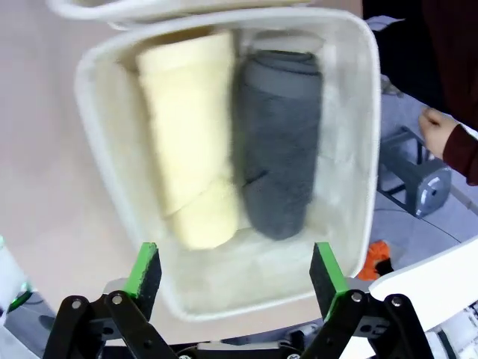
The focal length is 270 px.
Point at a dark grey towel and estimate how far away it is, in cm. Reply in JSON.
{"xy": [279, 91], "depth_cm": 21.3}
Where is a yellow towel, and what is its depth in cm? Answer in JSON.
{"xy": [184, 75], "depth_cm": 19.6}
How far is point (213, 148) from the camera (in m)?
0.236
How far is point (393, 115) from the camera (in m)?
1.265
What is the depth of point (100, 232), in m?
0.346
